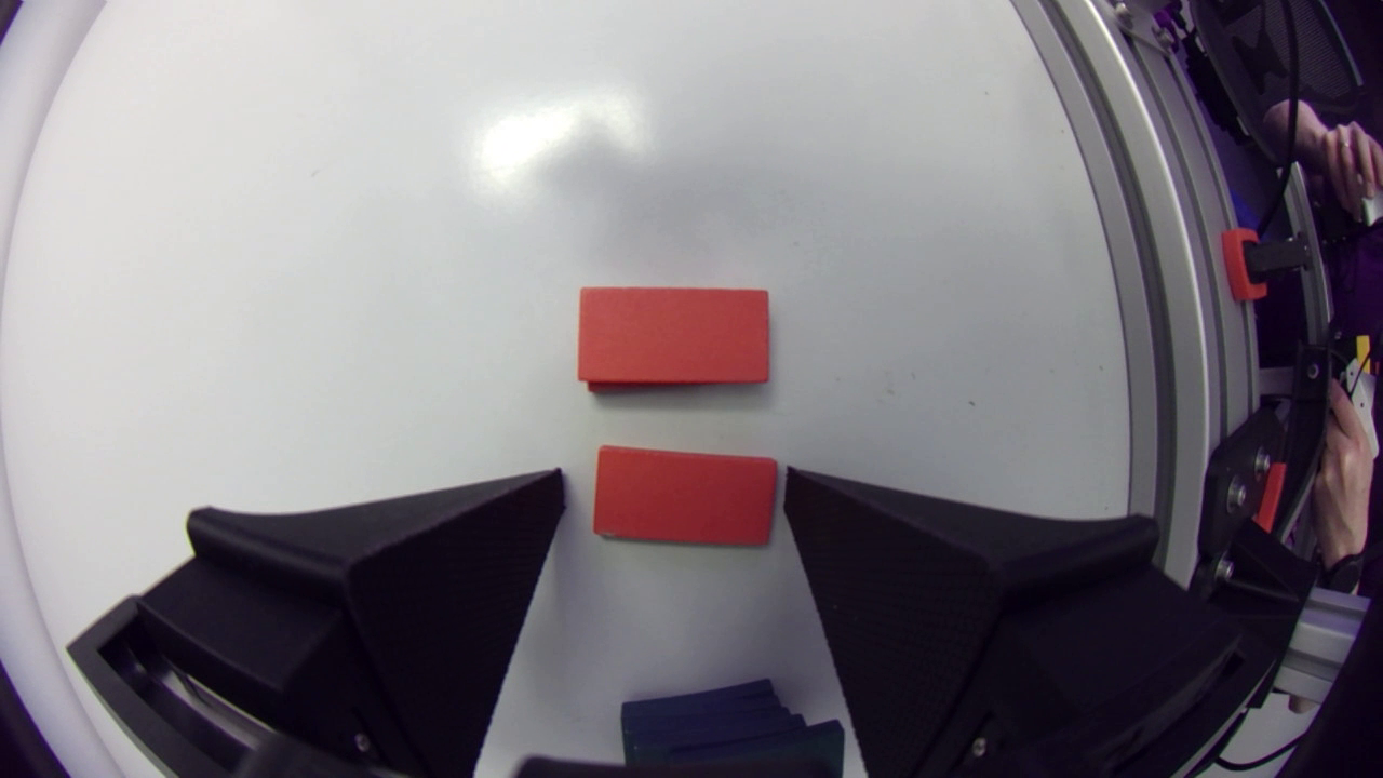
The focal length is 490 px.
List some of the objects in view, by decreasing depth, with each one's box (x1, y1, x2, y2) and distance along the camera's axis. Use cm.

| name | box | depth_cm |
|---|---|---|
| red rectangular block | [594, 446, 776, 545] | 11.0 |
| dark blue block | [621, 679, 778, 720] | 10.7 |
| red rectangular block | [578, 287, 768, 390] | 10.6 |
| dark blue block | [622, 705, 791, 736] | 9.7 |
| dark blue block | [668, 720, 844, 778] | 8.4 |

